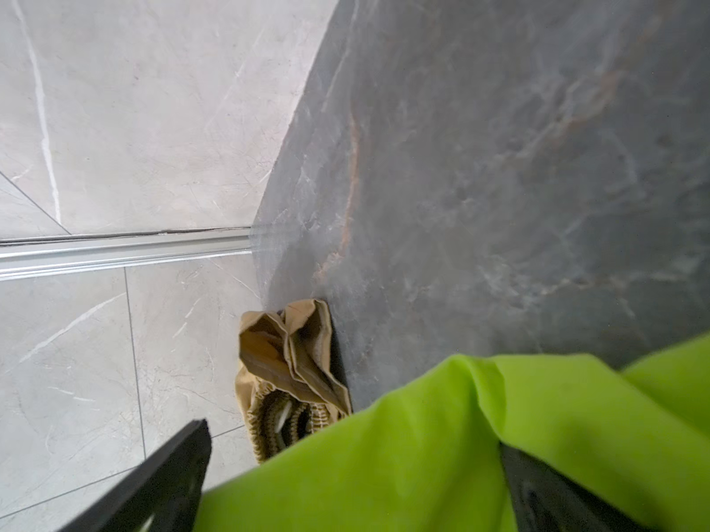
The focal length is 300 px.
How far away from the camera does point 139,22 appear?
17.5cm

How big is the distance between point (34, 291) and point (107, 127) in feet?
1.00

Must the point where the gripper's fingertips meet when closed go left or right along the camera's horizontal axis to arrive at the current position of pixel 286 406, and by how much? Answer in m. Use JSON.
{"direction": "left", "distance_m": 0.058}

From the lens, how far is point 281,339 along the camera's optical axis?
216 millimetres

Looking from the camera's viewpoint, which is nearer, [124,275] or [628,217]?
[628,217]

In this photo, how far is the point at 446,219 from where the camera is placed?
0.11 meters

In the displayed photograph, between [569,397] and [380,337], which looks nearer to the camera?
[569,397]

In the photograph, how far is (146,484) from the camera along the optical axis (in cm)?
6.8

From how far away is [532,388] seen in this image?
0.259 feet

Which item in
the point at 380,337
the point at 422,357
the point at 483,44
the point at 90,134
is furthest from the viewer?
the point at 90,134

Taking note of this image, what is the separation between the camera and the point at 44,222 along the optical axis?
0.36 metres

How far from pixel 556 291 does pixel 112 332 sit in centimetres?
53.4

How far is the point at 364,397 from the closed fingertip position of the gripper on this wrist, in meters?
0.10

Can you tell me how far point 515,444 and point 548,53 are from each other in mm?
99

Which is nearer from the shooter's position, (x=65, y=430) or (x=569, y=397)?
(x=569, y=397)

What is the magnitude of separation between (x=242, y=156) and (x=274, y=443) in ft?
0.85

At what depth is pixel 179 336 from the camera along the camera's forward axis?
1.518 feet

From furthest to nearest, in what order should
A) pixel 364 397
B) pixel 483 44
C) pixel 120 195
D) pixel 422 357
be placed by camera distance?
pixel 120 195, pixel 364 397, pixel 422 357, pixel 483 44

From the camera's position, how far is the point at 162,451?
0.08m

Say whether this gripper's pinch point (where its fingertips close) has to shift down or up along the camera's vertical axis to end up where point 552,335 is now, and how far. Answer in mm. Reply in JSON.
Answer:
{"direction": "up", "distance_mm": 32}

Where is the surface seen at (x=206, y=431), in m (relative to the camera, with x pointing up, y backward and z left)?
(-0.048, -0.092, 0.046)

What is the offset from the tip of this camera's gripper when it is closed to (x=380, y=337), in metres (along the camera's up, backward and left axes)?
(0.014, -0.070, -0.014)

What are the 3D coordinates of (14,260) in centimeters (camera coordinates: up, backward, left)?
(0.7, -38.4, 43.3)

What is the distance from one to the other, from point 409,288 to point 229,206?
0.36 meters

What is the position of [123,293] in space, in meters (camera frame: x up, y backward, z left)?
(-0.037, -0.442, 0.339)

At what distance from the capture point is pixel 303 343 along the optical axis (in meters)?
0.22

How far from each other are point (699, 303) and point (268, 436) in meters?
0.27
